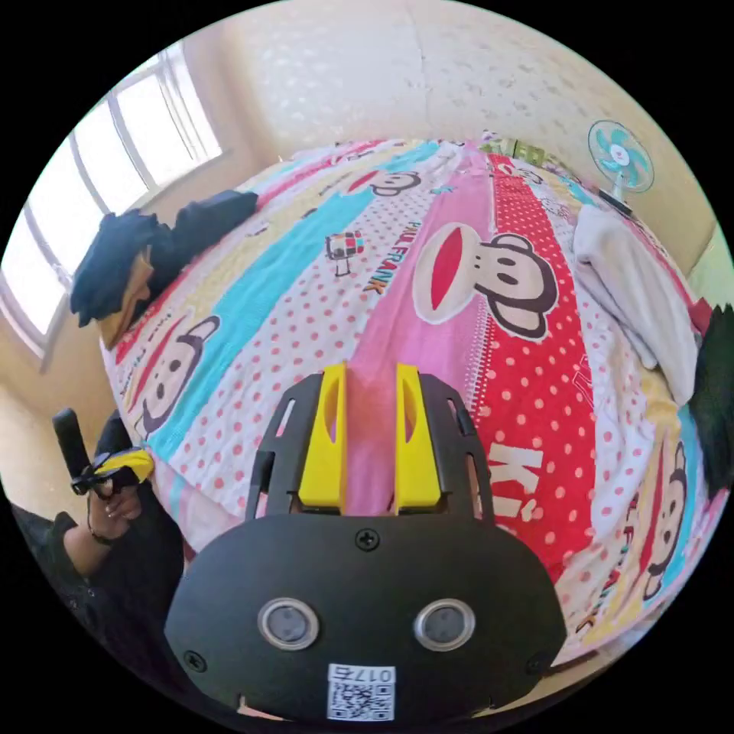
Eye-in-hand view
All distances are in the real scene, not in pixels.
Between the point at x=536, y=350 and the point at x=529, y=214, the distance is 356 mm.
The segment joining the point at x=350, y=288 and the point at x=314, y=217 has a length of 254 mm.
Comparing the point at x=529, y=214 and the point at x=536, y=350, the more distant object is the point at x=529, y=214.
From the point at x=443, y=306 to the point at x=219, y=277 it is 369 mm.
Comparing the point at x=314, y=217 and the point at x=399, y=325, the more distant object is the point at x=314, y=217.
